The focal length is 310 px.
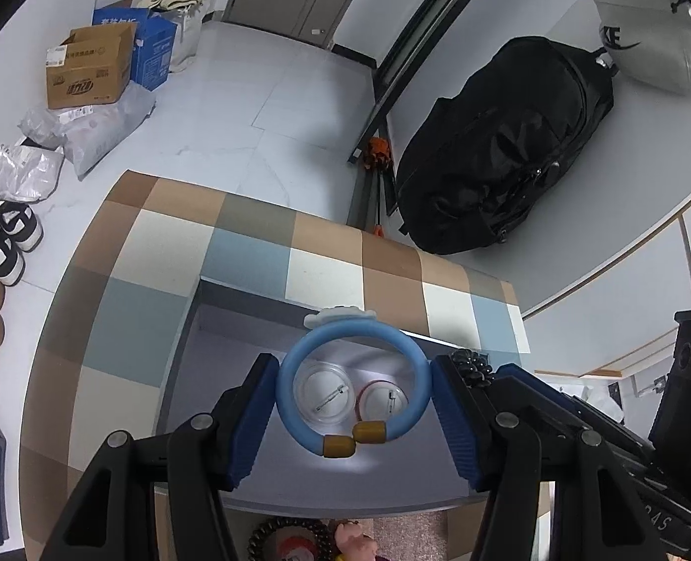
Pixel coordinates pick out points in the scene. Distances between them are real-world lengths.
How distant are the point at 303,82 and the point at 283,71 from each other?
5.27 inches

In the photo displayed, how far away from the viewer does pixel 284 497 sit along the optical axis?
0.446 ft

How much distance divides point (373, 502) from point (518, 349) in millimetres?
222

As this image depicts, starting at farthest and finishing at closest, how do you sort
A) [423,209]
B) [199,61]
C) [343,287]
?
[199,61] → [423,209] → [343,287]

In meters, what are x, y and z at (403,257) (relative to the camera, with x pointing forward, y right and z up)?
(0.279, 0.054, 0.022)

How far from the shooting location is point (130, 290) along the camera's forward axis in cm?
15.8

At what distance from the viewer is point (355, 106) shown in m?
1.332

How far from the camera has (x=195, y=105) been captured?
2.868 feet

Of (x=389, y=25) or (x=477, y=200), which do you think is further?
(x=389, y=25)

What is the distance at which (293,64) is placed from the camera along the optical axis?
1.370m

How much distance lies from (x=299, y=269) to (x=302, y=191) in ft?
2.296

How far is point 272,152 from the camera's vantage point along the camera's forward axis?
90.7 cm

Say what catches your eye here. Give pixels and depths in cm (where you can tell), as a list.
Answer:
- black bag [498,147]: 34.7 cm
- checked tablecloth [120,271]: 15.9 cm
- open grey box [190,336]
- dark spiral bracelet [287,556]
- light blue bracelet [294,410]
- pink pig charm [356,546]: 12.0 cm

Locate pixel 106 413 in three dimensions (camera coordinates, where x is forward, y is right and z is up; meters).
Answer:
(0.117, -0.131, -0.071)

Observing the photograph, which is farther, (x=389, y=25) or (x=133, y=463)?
(x=389, y=25)

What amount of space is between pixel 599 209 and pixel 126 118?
1.100m

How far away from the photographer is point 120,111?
0.591 m

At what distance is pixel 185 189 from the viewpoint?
0.701 ft
